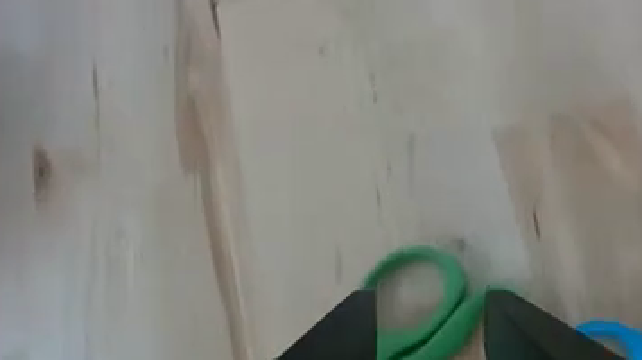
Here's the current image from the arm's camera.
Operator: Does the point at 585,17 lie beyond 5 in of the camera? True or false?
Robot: true
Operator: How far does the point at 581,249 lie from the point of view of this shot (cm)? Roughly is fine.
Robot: about 17 cm
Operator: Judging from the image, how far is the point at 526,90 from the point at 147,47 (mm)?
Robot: about 146 mm
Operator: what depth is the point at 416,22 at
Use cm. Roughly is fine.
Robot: about 20 cm
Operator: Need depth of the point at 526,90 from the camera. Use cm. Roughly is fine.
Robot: about 18 cm
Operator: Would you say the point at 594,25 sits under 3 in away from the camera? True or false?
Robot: false
